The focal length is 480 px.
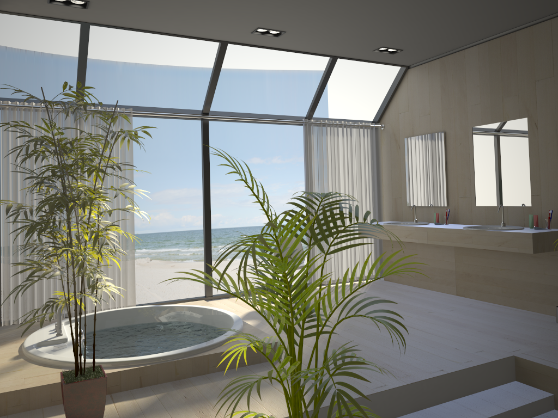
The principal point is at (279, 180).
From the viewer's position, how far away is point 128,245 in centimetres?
497

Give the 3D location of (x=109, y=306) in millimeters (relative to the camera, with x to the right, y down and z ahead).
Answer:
(-1687, 1258, 4810)

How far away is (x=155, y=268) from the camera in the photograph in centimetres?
1528

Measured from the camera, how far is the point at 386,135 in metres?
6.51

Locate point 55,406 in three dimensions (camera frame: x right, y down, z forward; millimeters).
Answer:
(-1247, 1268, 2695)

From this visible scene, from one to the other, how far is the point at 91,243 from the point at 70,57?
1141 cm

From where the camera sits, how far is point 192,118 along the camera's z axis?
5.43 metres

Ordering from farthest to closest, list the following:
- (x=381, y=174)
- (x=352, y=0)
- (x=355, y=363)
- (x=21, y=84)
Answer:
(x=21, y=84), (x=381, y=174), (x=352, y=0), (x=355, y=363)

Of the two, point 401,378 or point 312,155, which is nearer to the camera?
point 401,378

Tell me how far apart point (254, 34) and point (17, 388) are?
3.55m

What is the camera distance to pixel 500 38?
4.95m

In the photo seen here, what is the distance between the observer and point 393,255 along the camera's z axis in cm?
175

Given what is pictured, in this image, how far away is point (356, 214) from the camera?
1992 mm

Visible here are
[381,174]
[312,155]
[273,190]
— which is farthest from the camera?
[273,190]

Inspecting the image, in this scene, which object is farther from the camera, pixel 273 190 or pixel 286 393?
pixel 273 190

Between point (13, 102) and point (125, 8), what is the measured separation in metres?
1.48

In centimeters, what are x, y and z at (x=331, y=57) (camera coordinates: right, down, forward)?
(61, -143, 562)

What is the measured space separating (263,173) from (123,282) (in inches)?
455

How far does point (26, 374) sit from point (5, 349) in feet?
2.12

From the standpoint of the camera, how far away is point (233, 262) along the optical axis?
16025mm

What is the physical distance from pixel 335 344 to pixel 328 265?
95.0 inches

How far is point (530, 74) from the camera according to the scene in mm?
4658
